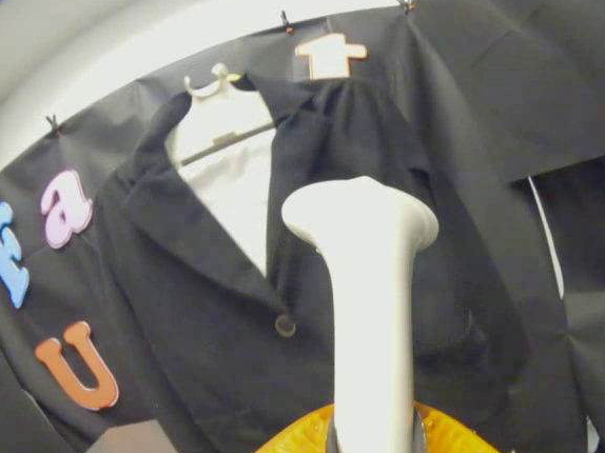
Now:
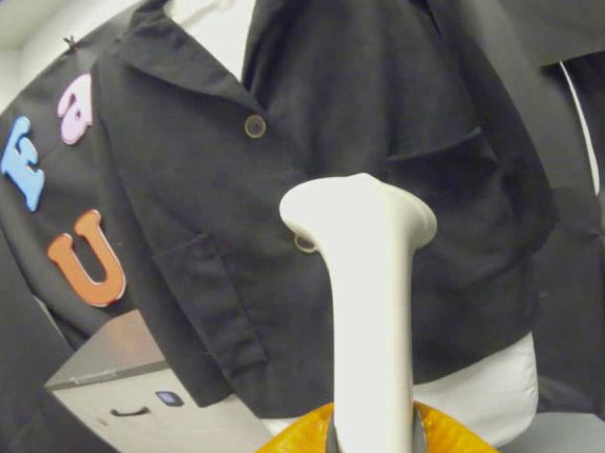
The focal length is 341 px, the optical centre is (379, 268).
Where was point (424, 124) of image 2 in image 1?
[432, 312]
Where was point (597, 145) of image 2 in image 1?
[561, 254]
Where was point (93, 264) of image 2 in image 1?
[83, 372]
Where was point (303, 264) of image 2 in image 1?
hidden
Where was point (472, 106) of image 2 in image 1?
[469, 285]
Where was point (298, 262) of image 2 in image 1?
hidden
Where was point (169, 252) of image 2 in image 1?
[207, 418]
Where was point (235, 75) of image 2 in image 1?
[256, 257]
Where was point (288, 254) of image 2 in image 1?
hidden
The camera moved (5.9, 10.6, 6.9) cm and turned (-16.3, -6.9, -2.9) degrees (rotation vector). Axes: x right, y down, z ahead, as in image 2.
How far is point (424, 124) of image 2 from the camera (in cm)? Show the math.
In image 1: (432, 312)
Lens distortion: too large to triangulate
Depth ≈ 28.2 cm
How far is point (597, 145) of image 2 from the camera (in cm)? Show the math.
In image 1: (561, 254)
Lens distortion: too large to triangulate
Depth ≈ 68.2 cm
